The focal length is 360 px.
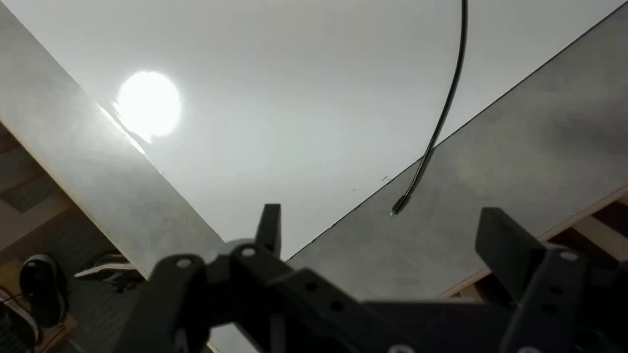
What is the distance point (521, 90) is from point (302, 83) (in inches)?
8.71

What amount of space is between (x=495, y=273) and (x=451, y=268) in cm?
30.2

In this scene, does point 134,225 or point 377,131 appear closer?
point 377,131

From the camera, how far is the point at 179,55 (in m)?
0.402

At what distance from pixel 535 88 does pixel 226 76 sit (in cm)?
31.9

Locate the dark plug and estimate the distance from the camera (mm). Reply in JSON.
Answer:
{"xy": [400, 203], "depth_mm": 406}

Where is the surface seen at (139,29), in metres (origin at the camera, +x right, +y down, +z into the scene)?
(-0.192, -0.161, 0.402)

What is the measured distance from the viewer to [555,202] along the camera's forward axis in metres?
0.384

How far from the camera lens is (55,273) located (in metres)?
1.483

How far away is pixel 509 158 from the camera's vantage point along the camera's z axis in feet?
1.246

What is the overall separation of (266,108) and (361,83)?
107 mm

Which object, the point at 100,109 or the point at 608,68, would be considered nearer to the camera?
the point at 608,68

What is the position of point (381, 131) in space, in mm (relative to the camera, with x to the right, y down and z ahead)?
(72, -49, 391)

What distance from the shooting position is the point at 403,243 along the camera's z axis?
426 millimetres

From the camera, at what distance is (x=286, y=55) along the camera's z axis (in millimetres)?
384

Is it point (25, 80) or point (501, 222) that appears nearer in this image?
point (501, 222)

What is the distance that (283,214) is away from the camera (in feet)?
1.424

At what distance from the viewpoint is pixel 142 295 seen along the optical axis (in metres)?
0.094
